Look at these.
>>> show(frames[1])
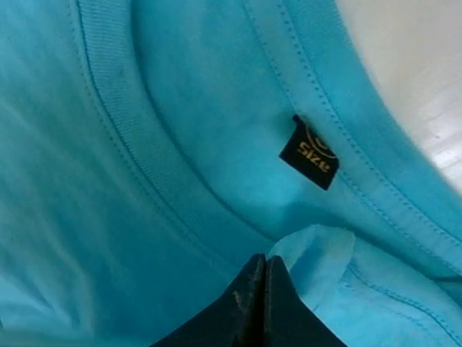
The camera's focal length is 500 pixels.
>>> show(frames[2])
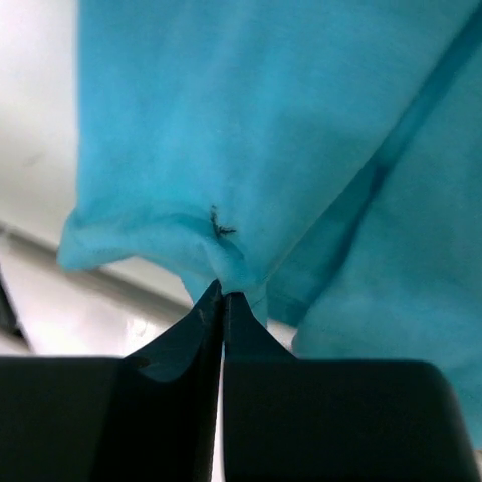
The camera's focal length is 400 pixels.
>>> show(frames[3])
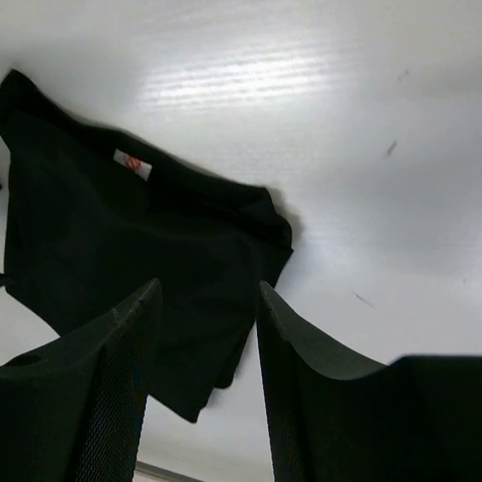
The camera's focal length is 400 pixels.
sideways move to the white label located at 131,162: left 0.06 m
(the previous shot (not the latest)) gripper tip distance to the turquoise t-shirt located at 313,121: 0.07 m
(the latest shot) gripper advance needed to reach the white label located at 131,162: 0.14 m
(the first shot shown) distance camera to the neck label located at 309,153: 0.14 m
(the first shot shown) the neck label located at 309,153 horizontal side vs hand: right
